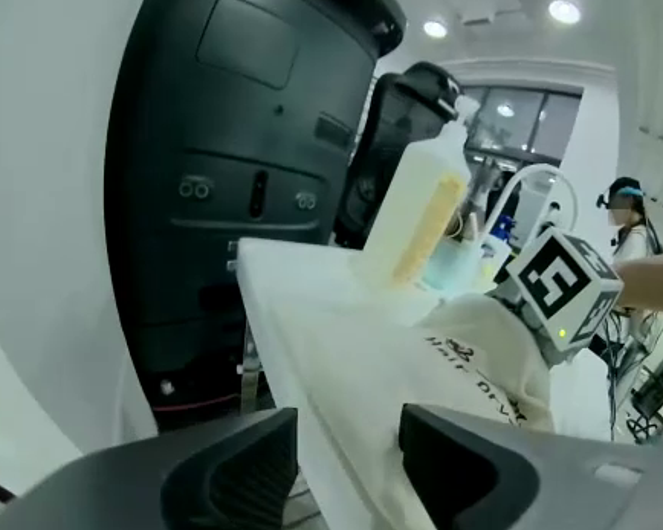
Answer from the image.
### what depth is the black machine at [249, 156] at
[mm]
around 371 mm

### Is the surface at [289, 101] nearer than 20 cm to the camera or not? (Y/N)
N

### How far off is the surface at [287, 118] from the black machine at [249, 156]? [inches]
around 3.8 in

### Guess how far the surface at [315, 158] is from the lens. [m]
around 0.462 m

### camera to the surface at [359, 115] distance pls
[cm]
around 50.1 cm

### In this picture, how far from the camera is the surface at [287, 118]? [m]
around 0.379 m

